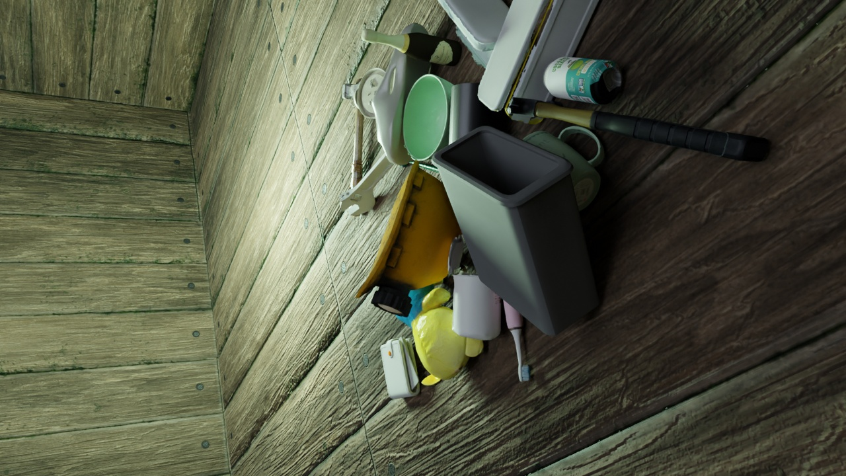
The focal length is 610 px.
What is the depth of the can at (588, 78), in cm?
79.6
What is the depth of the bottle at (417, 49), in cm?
105.9
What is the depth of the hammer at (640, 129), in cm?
72.0
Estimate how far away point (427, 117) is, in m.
1.03
